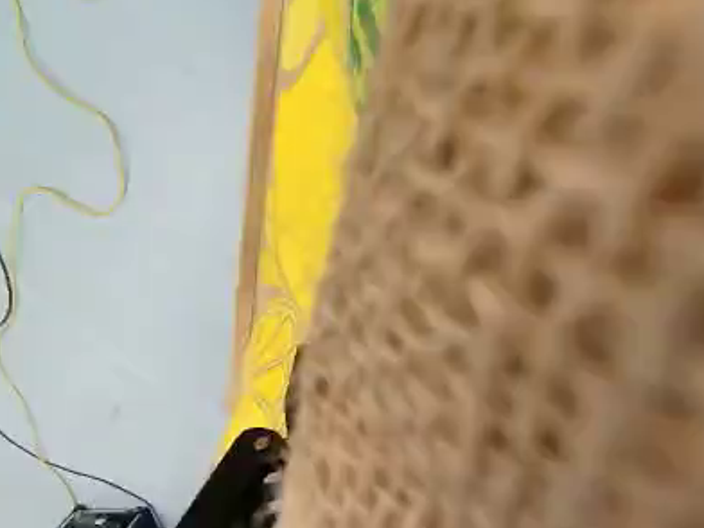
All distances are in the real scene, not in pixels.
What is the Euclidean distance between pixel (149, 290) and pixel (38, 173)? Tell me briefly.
Around 0.50 m.
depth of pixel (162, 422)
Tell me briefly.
Looks like 1.56 m.
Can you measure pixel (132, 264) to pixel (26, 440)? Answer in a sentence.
It's about 1.09 m.
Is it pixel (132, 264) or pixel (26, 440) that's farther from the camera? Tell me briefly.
Pixel (26, 440).
